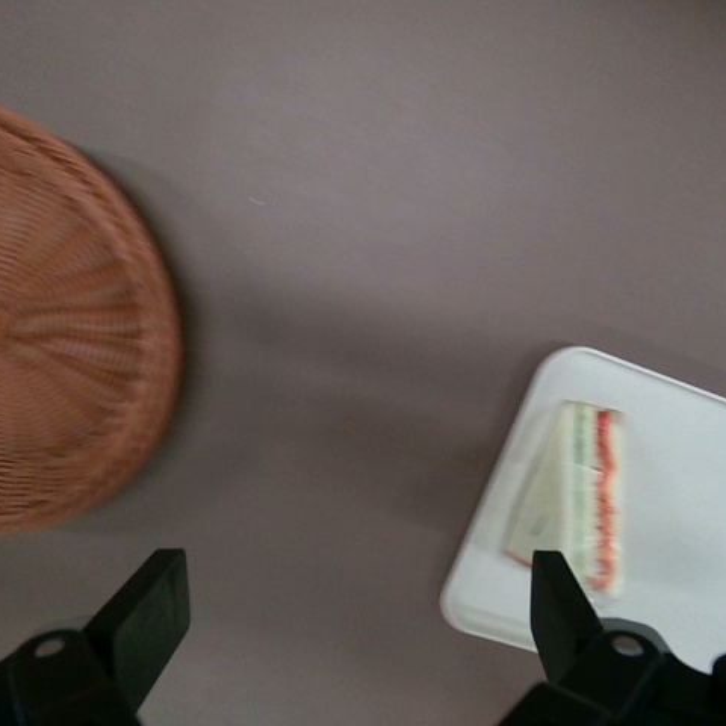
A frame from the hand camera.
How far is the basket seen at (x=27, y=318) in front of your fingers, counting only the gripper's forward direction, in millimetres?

274 millimetres.

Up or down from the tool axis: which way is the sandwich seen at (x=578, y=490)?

Down.

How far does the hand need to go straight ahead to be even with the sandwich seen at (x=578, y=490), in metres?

0.247 metres.

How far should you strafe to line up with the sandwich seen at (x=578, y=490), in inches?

5.3 inches right.

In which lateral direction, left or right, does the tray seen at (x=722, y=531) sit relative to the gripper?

Right.

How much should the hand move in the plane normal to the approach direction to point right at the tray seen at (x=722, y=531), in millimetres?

281 millimetres right / 138 millimetres down.

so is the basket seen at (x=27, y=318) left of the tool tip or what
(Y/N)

Y.

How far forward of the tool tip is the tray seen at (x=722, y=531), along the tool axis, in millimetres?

313 millimetres.

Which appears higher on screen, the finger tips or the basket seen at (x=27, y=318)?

The basket seen at (x=27, y=318).

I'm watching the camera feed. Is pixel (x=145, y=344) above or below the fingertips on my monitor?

Above.

